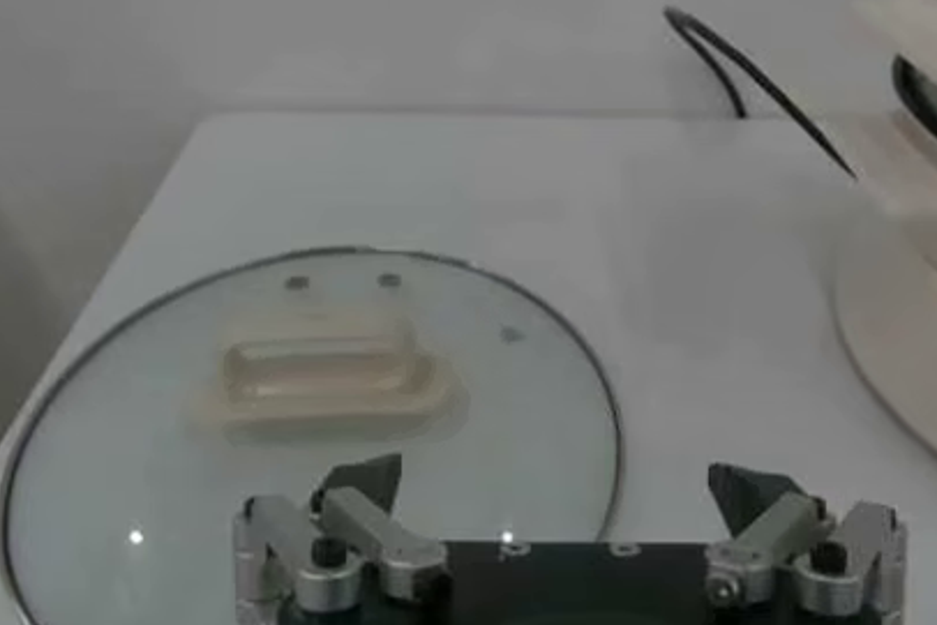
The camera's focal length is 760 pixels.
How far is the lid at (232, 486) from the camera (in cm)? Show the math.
Physical span ~ 28.2 cm
Edge pixels: (12, 590), (569, 327)
Apparent span = sqrt((569 - 12)**2 + (590 - 327)**2) = 616 px
Distance = focal length * physical span / apparent span = 760 * 28.2 / 616 = 34.8 cm
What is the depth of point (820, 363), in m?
0.427
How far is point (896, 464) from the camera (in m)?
0.372
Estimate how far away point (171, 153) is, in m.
0.648
